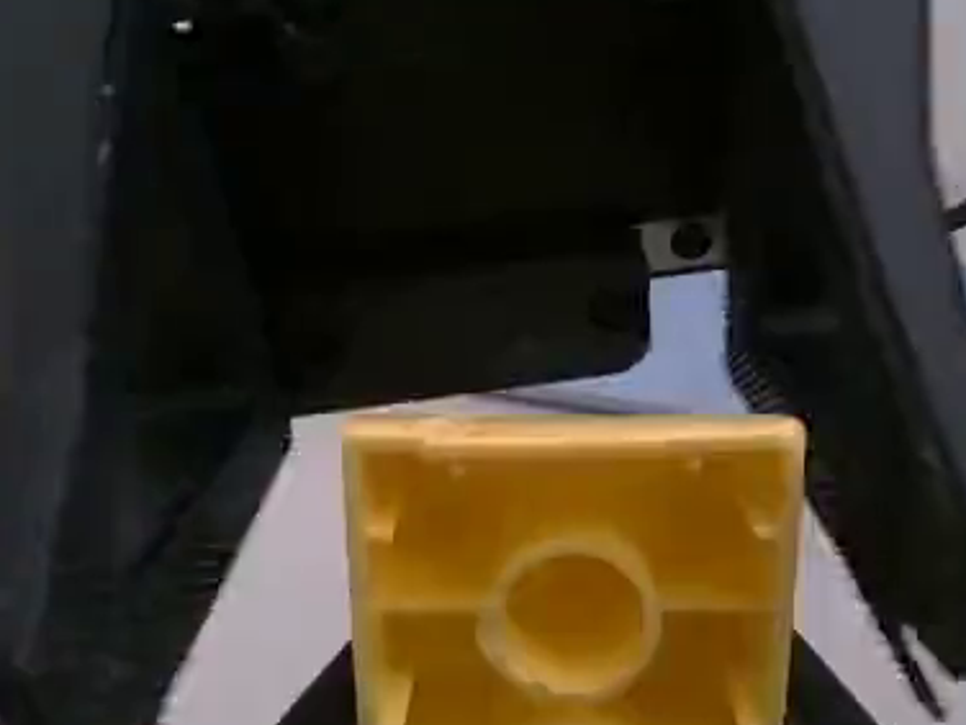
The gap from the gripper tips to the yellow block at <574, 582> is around 28 mm.
